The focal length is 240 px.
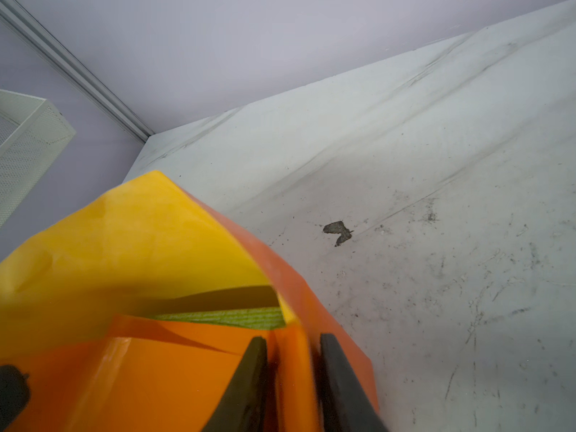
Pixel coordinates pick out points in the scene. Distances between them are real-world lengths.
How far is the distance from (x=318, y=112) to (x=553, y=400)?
357mm

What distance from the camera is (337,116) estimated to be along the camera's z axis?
0.347 metres

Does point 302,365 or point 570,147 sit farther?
point 570,147

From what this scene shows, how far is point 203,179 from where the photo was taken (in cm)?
42.4

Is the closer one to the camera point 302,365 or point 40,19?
point 302,365

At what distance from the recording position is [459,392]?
16.4 centimetres

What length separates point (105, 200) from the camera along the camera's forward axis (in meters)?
0.102

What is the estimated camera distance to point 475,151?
0.779 ft

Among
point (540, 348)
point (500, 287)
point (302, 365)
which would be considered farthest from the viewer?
point (500, 287)

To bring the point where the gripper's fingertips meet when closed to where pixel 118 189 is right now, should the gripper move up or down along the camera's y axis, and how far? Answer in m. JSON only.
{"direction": "up", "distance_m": 0.059}

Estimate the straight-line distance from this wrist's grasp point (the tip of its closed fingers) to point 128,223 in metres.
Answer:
0.087

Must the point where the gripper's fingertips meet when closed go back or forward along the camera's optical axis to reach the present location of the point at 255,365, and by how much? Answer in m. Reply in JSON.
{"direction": "back", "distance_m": 0.019}

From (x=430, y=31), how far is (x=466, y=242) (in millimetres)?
303

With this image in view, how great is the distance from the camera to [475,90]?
0.881 ft

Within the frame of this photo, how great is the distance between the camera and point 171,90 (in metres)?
0.528

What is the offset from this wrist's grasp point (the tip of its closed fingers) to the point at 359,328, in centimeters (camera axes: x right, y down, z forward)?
(6.0, 4.1, 11.3)

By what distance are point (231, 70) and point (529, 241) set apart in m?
0.488

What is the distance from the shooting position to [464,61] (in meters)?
0.295

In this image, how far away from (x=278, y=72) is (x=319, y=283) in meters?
0.370

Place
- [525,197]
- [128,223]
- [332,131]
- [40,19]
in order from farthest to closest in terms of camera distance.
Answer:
1. [40,19]
2. [332,131]
3. [525,197]
4. [128,223]

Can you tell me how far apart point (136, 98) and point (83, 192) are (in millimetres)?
232

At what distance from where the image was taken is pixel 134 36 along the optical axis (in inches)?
17.59

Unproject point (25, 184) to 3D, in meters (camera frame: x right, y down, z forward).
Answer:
(-0.397, -0.044, 0.370)

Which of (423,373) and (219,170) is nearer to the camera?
(423,373)

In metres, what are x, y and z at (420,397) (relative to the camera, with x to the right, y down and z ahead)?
(0.093, 0.119, 0.172)

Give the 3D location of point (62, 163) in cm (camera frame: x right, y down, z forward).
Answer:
(-46.8, -10.2, 50.5)

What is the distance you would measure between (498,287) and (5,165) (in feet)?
1.889
